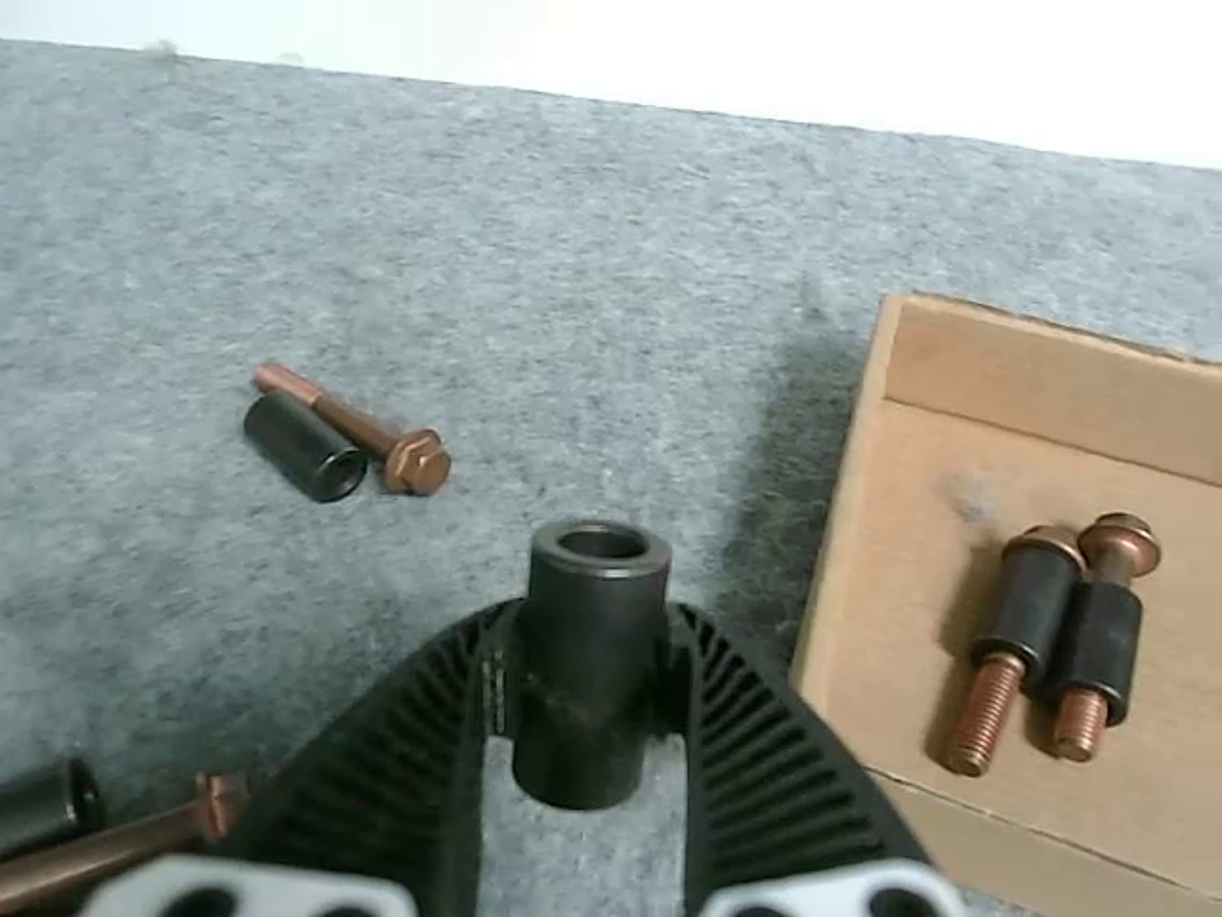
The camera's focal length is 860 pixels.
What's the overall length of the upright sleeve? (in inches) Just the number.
1.6
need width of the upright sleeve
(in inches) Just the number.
0.9
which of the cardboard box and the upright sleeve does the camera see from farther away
cardboard box
